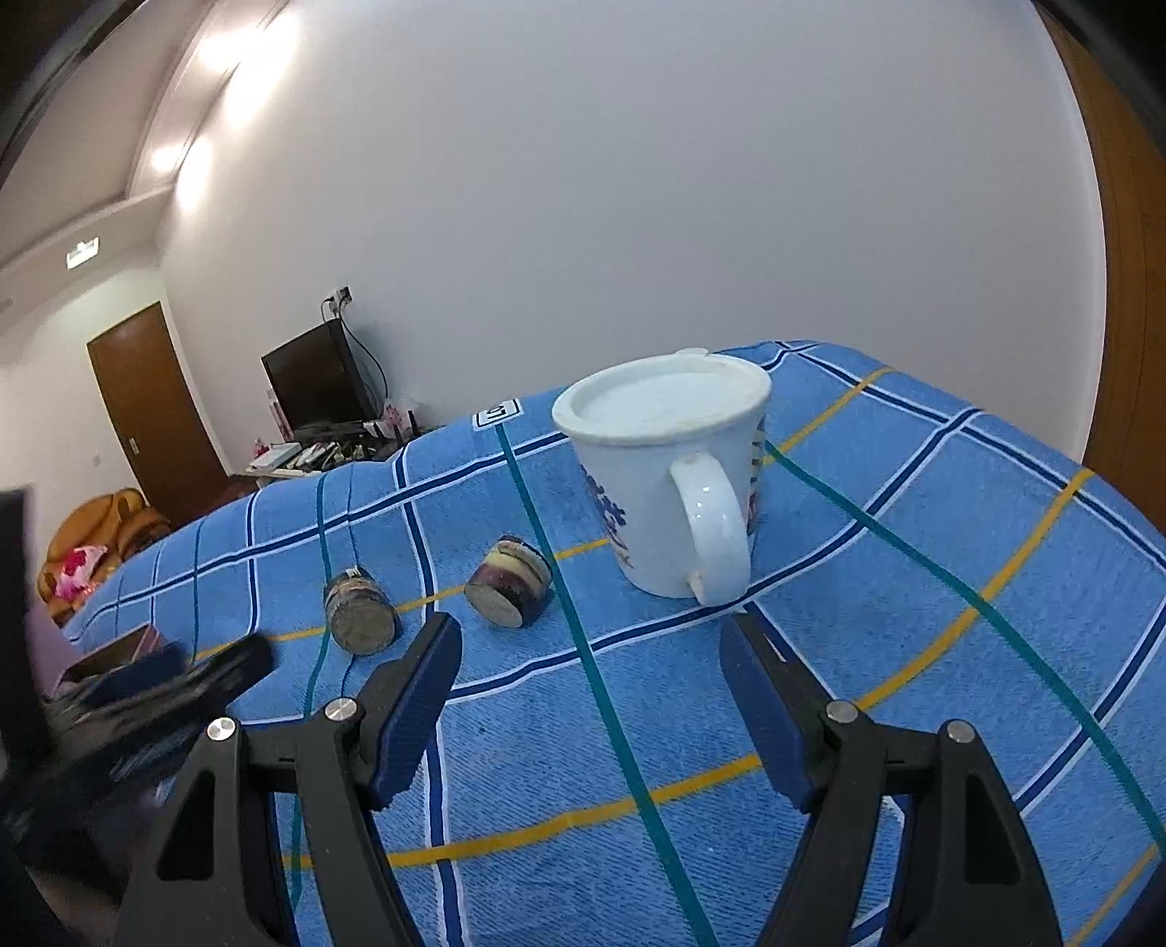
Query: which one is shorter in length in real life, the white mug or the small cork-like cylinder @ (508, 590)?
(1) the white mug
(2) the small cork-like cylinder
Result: 2
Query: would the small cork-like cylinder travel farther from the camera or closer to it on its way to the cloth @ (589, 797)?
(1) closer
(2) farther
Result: 1
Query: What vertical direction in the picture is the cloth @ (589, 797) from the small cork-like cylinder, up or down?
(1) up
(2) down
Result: 2
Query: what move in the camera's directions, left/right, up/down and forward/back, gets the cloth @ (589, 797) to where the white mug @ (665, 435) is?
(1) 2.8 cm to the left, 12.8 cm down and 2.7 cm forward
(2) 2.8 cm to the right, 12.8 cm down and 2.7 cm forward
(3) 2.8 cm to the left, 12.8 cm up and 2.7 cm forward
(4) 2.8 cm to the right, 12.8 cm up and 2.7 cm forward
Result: 4
